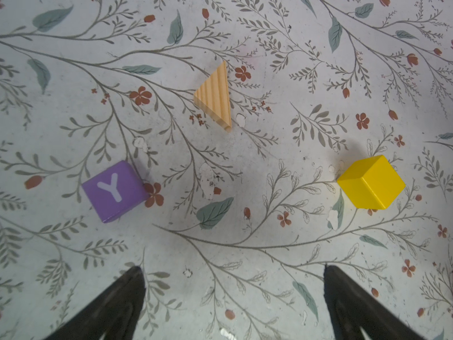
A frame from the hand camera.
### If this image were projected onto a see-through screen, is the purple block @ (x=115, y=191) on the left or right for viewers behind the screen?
right

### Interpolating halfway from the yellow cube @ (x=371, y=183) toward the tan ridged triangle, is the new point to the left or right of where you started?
left

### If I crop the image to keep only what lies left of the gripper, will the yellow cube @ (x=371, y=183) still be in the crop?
no

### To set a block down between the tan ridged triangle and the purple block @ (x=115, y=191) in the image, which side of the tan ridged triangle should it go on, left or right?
left

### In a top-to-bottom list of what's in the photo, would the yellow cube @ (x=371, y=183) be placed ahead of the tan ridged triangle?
no

